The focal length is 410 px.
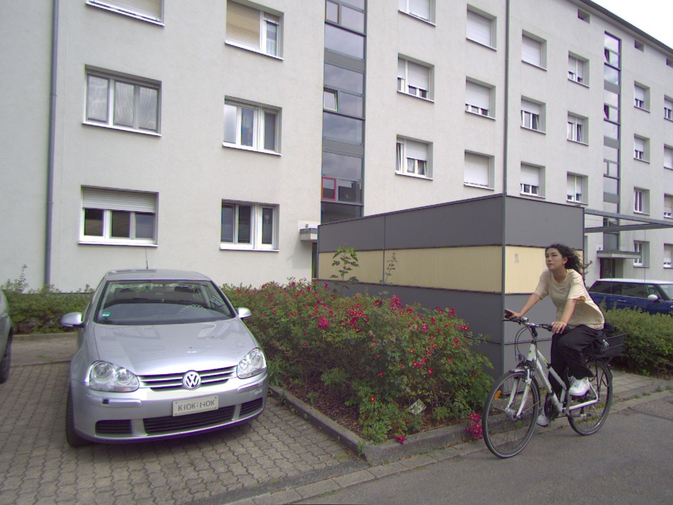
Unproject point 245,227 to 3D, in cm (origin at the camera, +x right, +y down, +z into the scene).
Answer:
(-271, -72, 1216)

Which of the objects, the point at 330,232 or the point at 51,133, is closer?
the point at 330,232

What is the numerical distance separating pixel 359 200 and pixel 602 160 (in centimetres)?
1552

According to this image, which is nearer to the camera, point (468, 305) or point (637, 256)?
point (468, 305)

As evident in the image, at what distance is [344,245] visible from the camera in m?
7.65

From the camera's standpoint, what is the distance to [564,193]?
20.8m

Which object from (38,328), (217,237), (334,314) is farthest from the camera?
(217,237)

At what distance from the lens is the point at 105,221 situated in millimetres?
10227

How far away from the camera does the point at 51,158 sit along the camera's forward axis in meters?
9.40

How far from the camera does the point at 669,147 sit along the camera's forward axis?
25.9m

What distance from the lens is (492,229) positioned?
16.1 feet

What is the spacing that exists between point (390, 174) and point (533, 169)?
8564 mm

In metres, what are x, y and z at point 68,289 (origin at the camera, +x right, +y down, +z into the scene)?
(-5.54, 0.74, 8.40)

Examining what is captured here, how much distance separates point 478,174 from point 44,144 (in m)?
14.8

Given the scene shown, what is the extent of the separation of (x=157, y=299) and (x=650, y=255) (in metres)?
27.3

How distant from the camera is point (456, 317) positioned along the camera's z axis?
4.94 metres

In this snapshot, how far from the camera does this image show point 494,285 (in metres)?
4.87

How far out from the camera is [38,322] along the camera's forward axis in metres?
7.99

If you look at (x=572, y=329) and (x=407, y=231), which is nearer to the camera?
(x=572, y=329)

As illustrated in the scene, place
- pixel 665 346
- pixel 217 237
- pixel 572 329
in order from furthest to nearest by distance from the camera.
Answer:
pixel 217 237 → pixel 665 346 → pixel 572 329

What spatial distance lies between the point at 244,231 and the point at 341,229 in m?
5.17

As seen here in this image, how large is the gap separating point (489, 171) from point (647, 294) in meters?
7.86

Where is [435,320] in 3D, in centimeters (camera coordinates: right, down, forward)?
(106, 69, 447)
